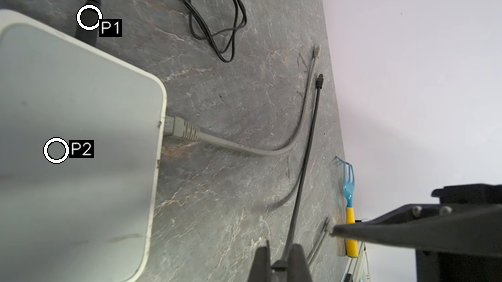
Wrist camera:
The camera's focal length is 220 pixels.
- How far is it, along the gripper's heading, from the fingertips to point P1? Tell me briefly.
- 6.3 centimetres.
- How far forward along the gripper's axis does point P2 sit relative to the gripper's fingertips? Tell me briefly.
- Something like 1.7 centimetres.
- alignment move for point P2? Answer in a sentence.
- I'd say 8.7 centimetres left and 4.2 centimetres up.
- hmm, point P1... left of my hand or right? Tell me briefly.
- Hmm, left.
